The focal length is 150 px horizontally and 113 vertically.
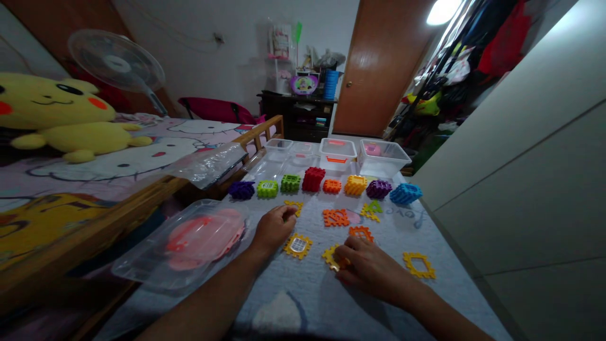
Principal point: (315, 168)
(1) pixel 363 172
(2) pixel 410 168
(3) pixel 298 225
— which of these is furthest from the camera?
(2) pixel 410 168

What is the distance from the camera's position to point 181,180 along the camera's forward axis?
0.38m

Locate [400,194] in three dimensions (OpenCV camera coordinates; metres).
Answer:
(0.255, 0.103, 0.439)

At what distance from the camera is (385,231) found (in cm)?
37.6

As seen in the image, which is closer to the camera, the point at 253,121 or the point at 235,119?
the point at 235,119

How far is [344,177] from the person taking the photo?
1.849ft

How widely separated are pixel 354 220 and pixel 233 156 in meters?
0.50

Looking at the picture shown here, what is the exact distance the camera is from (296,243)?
12.76 inches

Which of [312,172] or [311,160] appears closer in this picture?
[312,172]

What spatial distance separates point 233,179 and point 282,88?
1809mm

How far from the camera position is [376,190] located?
45.0cm

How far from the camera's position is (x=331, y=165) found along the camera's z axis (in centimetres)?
61.0

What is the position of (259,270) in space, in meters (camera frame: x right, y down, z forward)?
(-0.100, 0.241, 0.261)

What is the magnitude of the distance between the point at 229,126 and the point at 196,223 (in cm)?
108.2

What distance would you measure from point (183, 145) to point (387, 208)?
109.2 centimetres

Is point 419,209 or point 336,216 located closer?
point 336,216

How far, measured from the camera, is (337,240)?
344 millimetres

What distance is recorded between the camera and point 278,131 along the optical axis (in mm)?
1155

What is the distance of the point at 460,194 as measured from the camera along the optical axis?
0.82 m

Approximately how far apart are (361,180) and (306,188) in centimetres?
17.2

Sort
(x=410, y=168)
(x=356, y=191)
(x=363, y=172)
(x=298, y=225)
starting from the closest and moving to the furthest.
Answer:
(x=298, y=225)
(x=356, y=191)
(x=363, y=172)
(x=410, y=168)

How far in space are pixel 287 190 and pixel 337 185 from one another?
0.515 feet

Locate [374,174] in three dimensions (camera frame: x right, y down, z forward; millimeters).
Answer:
(243, 33, 604)
